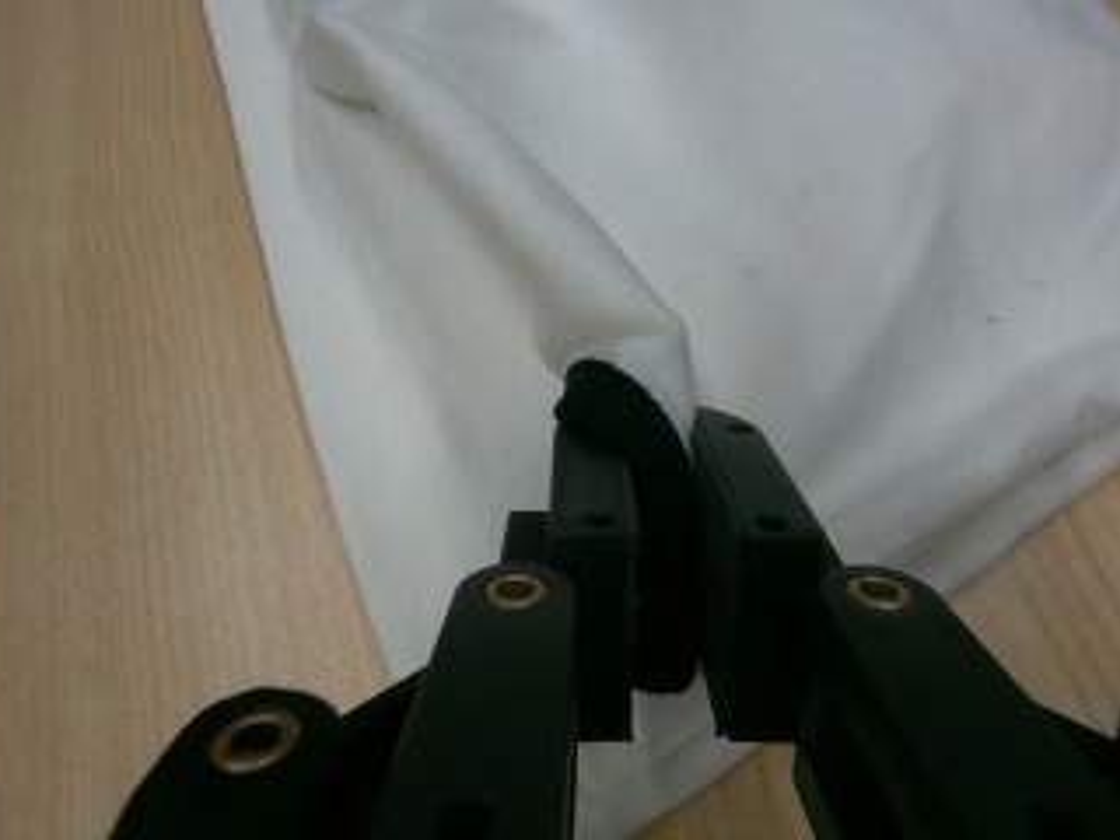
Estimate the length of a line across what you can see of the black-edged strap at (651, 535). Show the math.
Real size ≈ 4.0 cm
Endpoints: (600, 363), (693, 675)
Size in pixels = √((693 − 600)² + (675 − 363)²) = 326 px
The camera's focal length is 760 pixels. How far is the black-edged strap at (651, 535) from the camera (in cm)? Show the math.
Distance = focal length × real size / size in pixels = 760 × 4.0 / 326 = 9.3 cm
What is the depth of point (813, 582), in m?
0.073
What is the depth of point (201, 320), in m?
0.153
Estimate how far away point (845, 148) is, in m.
0.166
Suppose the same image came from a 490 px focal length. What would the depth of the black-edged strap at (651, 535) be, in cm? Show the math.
Distance = focal length × real size / size in pixels = 490 × 4.0 / 326 = 6.0 cm
